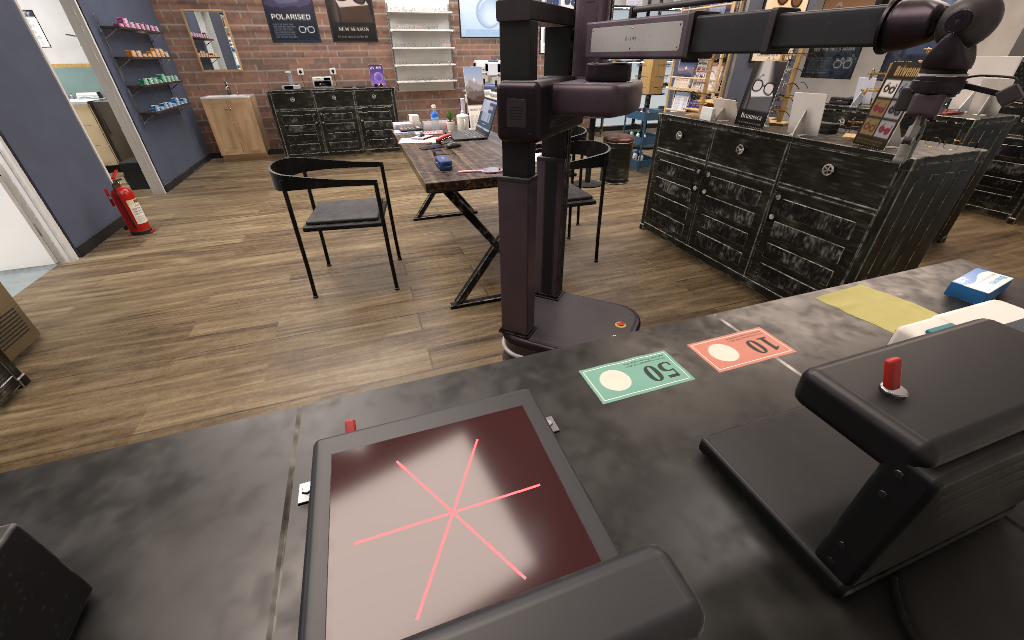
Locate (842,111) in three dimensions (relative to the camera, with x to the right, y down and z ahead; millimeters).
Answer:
(2670, -1685, 3286)

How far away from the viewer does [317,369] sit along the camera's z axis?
197.4 cm

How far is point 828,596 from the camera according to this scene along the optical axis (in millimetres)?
327

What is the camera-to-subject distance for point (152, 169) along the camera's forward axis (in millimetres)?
4447

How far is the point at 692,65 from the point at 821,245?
331.8 centimetres

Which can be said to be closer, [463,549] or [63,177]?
[463,549]

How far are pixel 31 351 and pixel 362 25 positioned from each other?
5892mm

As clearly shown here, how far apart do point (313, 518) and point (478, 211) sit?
3.816 m

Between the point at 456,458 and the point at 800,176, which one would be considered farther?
the point at 800,176

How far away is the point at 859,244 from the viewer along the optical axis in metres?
1.925

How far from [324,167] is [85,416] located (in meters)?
1.748

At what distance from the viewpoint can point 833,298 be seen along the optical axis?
72.1 centimetres

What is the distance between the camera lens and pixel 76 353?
6.898ft

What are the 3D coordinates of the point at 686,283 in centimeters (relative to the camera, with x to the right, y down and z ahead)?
(114.7, -24.0, 267.3)

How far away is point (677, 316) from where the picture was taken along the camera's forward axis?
7.673 feet

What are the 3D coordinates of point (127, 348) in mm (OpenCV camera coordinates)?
(-2018, 150, 2134)

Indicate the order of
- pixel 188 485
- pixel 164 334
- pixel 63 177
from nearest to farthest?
pixel 188 485, pixel 164 334, pixel 63 177

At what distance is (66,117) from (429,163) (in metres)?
3.336

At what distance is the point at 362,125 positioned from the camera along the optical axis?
6091 mm

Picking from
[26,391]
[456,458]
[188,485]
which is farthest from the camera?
[26,391]

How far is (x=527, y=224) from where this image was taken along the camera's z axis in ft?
4.739

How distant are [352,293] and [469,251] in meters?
0.950
